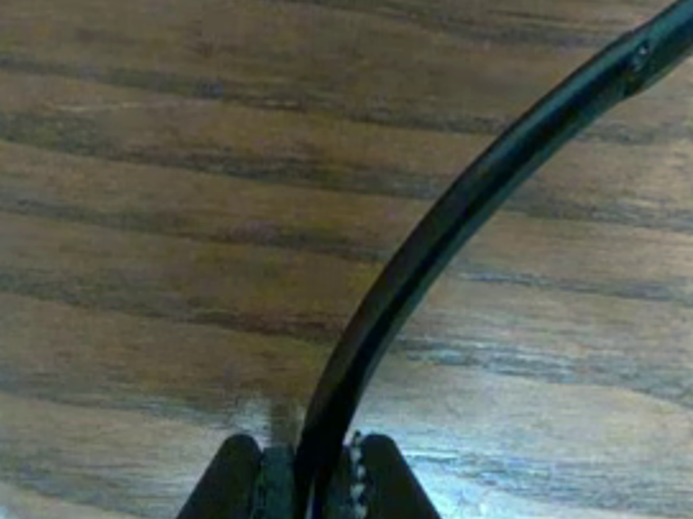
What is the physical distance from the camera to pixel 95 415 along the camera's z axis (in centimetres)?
10.9

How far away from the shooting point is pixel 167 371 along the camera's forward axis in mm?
108

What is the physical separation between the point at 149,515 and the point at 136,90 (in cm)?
5.6

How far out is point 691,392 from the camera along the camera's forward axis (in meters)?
0.115

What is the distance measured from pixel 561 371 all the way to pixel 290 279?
0.125 feet

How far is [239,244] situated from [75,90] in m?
0.028

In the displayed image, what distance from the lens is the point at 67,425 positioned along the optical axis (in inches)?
4.28

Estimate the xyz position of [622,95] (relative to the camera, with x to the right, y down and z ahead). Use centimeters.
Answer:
(3.5, -2.1, 10.6)

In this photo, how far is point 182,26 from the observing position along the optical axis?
9.9 centimetres

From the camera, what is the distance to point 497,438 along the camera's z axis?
0.114 metres

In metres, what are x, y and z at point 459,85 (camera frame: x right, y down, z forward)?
(0.014, -0.022, 0.104)

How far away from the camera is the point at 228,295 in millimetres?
107

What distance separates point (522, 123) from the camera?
0.105m

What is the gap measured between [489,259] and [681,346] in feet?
0.095

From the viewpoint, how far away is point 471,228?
10.7cm

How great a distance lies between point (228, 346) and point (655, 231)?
0.058m

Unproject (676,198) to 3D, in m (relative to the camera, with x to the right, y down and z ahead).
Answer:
(0.043, -0.008, 0.109)

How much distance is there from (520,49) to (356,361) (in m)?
0.045
